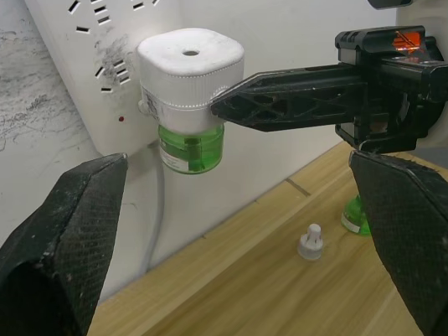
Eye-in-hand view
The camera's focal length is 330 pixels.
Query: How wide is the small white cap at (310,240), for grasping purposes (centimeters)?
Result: It measures about 2.5 cm.
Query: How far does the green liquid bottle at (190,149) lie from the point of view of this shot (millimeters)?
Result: Maybe 181 mm.
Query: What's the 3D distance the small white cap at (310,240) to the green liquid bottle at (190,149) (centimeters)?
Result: Best guess: 23.7 cm.
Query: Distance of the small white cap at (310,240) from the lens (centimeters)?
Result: About 35.5 cm from the camera.
